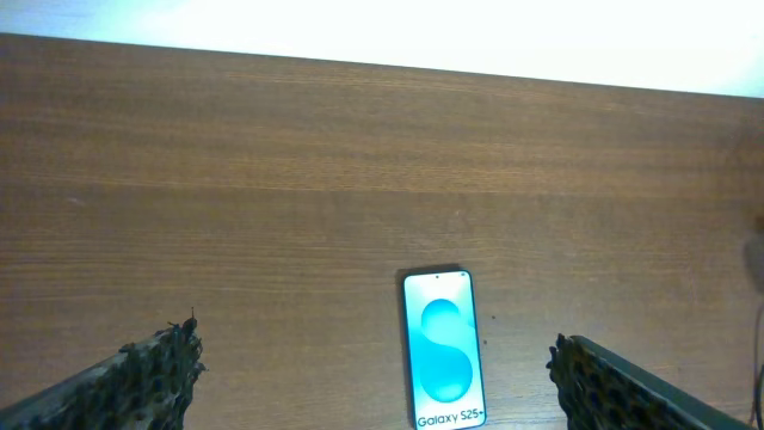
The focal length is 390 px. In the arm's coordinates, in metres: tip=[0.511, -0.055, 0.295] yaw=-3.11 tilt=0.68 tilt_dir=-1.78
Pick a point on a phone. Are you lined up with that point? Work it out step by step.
Phone: at (438, 299)
Going straight down, the gripper lands at: (322, 307)
Error right in the picture ≈ 0.118 m
Error up in the picture ≈ 0.009 m
Picture right, in the arm's axes = (cos(yaw), sin(yaw)) = (cos(-3.11), sin(-3.11)) = (-1.000, -0.032)
Picture up, in the arm's axes = (-sin(yaw), cos(yaw)) = (0.032, -1.000)
Move = error right · picture right + error up · picture up = 0.118 · (-1.000, -0.032) + 0.009 · (0.032, -1.000) = (-0.118, -0.013) m
Goal = tip + move = (0.511, -0.055) + (-0.118, -0.013) = (0.393, -0.068) m
Length of the move = √((-0.118)² + (-0.013)²) = 0.119 m
Lined up (within 0.02 m)? 0.119 ≥ 0.02, so no
